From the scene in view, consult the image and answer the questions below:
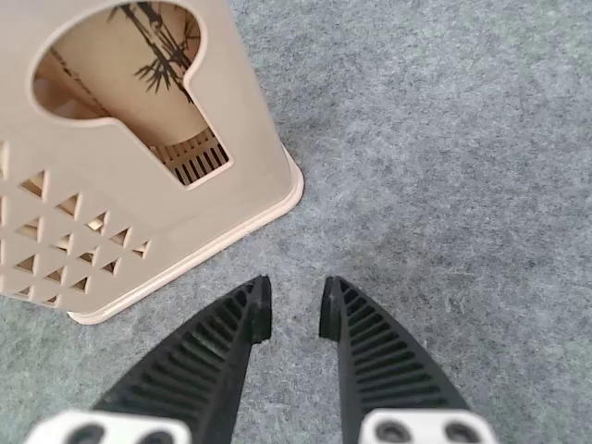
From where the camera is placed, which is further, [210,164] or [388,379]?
[210,164]

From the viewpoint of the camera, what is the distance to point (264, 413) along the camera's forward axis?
182mm

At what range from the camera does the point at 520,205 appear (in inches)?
7.75

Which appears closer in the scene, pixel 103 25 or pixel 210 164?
pixel 103 25

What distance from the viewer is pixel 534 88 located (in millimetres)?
221

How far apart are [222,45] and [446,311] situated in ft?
0.46

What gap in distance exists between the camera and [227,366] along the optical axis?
92 millimetres

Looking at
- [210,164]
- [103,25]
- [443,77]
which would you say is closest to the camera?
[103,25]

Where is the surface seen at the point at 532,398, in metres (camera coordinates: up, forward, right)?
(-0.069, 0.165, 0.089)

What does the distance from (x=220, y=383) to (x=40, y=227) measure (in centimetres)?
9.6

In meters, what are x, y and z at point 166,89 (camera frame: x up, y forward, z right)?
(0.043, 0.135, -0.045)

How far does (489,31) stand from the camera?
0.24m

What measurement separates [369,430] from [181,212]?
0.13 m

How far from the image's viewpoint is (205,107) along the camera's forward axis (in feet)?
0.45

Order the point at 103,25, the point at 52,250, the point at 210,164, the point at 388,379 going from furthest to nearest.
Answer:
the point at 210,164, the point at 52,250, the point at 103,25, the point at 388,379

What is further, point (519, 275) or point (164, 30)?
point (519, 275)

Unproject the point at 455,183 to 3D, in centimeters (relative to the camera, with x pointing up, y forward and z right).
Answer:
(1.9, 20.8, 7.5)

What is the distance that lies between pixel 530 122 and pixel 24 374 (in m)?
0.29

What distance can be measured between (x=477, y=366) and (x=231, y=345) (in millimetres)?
120

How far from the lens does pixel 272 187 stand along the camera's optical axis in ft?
0.66

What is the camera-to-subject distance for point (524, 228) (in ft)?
0.63

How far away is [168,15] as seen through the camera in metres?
0.12

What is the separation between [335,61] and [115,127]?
16.7 cm
